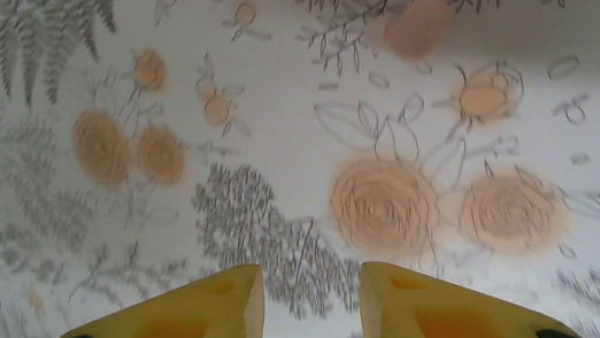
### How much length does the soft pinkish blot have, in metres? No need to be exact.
0.02

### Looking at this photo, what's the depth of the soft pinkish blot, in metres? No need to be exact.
0.14

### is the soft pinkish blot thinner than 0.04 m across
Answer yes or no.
yes

